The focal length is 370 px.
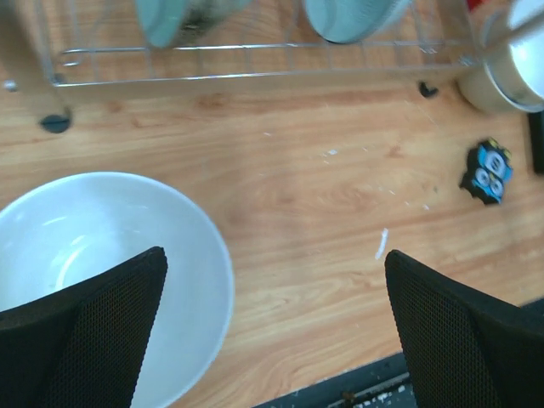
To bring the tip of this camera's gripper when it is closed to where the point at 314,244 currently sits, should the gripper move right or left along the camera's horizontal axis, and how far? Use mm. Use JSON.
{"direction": "right", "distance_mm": 40}

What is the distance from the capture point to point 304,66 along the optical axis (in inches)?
14.61

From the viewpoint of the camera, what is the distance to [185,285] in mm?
289

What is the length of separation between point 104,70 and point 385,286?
32.9 centimetres

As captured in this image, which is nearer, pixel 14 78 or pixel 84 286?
pixel 84 286

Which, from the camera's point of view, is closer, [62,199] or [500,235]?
[62,199]

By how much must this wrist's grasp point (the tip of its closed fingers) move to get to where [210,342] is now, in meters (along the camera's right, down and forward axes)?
(-0.042, 0.072, 0.094)

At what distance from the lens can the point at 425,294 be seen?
0.106 metres

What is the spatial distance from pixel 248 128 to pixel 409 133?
0.184 m

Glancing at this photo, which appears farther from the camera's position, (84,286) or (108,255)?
(108,255)

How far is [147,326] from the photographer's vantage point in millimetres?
126

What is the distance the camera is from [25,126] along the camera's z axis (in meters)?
0.283

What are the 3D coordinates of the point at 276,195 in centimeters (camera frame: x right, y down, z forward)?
(0.4, -0.8, 34.4)

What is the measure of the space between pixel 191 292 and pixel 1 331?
22.6cm

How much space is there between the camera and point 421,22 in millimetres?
431

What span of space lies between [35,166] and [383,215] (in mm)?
317

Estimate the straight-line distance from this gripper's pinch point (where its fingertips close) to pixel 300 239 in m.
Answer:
0.200

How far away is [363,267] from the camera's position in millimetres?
366

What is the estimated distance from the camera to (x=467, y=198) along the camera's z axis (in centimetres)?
42.2

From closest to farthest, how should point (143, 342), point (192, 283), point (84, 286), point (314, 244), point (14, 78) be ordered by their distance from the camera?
point (84, 286) → point (143, 342) → point (14, 78) → point (192, 283) → point (314, 244)

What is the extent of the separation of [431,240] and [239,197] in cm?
21.8

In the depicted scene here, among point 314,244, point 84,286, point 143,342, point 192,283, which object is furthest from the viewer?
point 314,244

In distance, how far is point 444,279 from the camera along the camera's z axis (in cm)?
10.5

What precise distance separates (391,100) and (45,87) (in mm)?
326

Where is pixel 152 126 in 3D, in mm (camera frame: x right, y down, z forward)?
(-102, -66, 315)

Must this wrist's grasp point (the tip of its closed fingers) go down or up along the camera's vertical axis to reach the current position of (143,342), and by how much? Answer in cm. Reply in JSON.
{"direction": "down", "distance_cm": 2.7}

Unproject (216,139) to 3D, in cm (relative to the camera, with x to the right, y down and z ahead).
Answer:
(-5.0, -5.8, 33.2)
